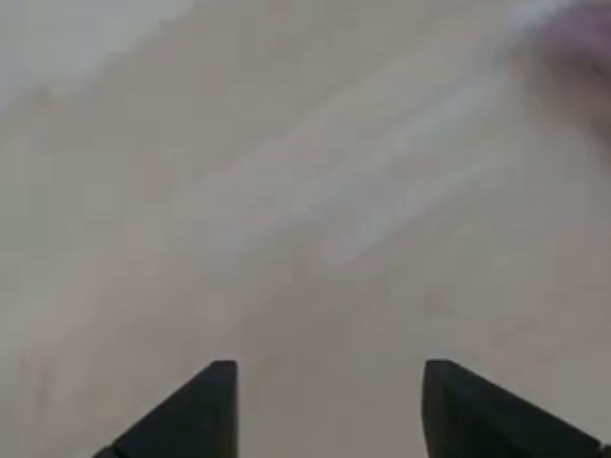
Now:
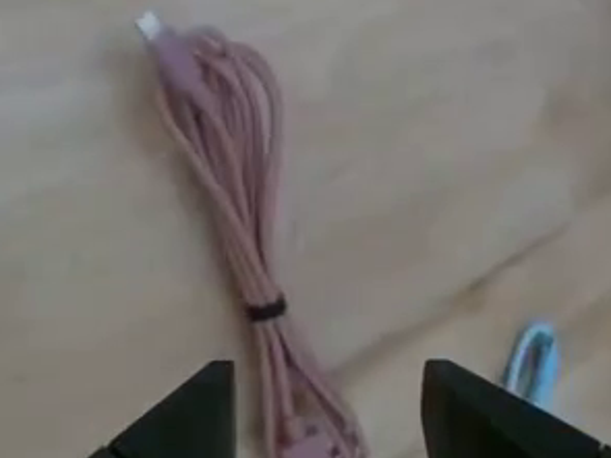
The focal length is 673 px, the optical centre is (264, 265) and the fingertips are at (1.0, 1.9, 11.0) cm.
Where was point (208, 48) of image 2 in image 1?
[599, 6]
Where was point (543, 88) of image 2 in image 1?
out of view
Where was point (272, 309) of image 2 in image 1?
out of view
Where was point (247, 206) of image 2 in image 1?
out of view
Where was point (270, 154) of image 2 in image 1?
out of view
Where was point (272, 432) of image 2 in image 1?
out of view
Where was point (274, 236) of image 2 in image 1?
out of view
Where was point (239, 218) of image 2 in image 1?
out of view
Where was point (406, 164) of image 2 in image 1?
out of view
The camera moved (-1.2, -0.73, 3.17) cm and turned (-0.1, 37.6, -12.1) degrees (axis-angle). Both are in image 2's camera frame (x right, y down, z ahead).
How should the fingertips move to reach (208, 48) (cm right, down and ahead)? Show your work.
Same point in image 1: (599, 6)
Lens distortion: small, but the parallax is too slight for a reliable depth
Depth by eye ≈ 19.9 cm
Right of the camera = (x - centre x) * depth / focal length = (208 - 264) * 19.9 / 673 = -1.7 cm
Down from the camera = (y - centre y) * depth / focal length = (48 - 265) * 19.9 / 673 = -6.4 cm
From the fingertips = (right, down, depth) - fingertips = (-1.7, -6.4, 19.9) - (1.0, 1.9, 11.0) = (-2.7, -8.3, 8.9) cm
If I closed now, would that point be between the fingertips? no
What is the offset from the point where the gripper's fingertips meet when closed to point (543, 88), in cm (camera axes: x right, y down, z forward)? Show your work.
Same point in image 1: out of view, so can't triangulate
Depth by eye ≈ 30.9 cm
Right of the camera = (x - centre x) * depth / focal length = (543 - 264) * 30.9 / 673 = 12.8 cm
Down from the camera = (y - centre y) * depth / focal length = (88 - 265) * 30.9 / 673 = -8.1 cm
From the fingertips = (right, down, depth) - fingertips = (12.8, -8.1, 30.9) - (1.0, 1.9, 11.0) = (11.8, -10.0, 19.9) cm
If I closed now, would that point be between the fingertips? no
